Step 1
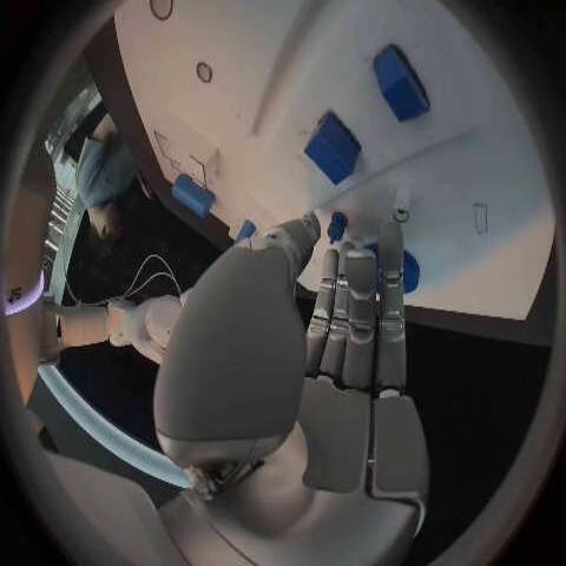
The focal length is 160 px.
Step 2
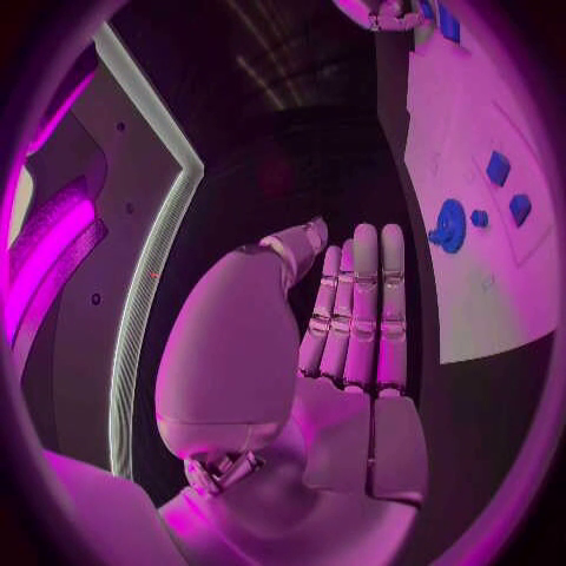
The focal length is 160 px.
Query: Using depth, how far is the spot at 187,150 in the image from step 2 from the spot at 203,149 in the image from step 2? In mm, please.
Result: 183
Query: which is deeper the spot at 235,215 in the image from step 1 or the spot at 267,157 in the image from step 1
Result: spot at 235,215 in the image from step 1
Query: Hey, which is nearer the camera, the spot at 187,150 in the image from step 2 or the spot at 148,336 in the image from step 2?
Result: spot at 148,336 in the image from step 2
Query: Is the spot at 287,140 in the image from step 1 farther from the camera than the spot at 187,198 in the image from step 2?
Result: no
